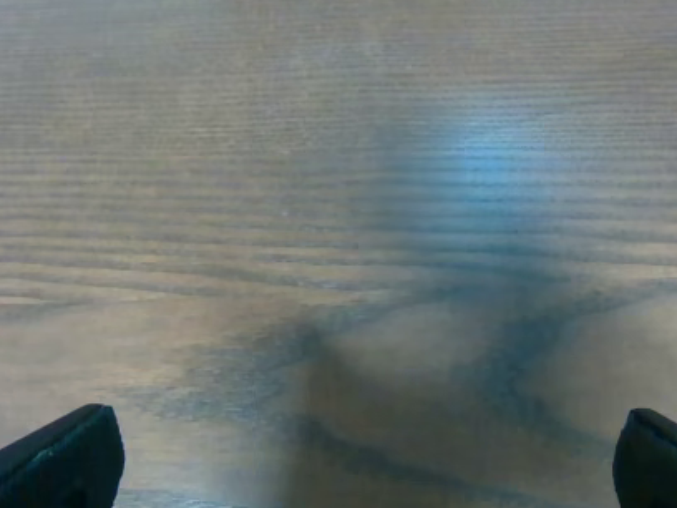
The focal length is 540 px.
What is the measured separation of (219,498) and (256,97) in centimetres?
17.1

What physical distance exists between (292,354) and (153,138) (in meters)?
0.123

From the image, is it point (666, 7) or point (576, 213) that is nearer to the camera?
point (576, 213)

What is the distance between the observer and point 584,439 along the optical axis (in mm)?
178

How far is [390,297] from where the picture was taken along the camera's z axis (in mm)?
206

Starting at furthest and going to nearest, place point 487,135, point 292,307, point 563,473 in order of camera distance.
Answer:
point 487,135 → point 292,307 → point 563,473

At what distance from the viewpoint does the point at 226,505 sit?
183 millimetres

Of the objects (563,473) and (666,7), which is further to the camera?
(666,7)

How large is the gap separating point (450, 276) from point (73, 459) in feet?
0.493

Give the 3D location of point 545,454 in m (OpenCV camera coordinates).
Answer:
(0.069, 0.067, 0.178)

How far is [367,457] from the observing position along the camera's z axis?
0.605 ft

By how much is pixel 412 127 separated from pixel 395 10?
7.3cm

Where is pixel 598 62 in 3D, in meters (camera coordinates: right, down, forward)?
(0.120, -0.089, 0.241)

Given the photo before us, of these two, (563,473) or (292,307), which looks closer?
(563,473)

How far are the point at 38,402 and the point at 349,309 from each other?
0.121 meters

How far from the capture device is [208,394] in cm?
20.0

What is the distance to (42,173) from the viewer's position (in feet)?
0.818

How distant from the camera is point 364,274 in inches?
8.32

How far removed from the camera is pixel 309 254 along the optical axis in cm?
21.8

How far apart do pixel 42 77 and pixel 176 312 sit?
0.506 feet

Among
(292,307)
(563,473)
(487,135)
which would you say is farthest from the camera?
(487,135)

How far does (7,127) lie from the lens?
0.263 meters

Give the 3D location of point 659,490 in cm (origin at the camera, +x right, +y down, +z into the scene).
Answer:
(4.9, 3.6, 8.0)
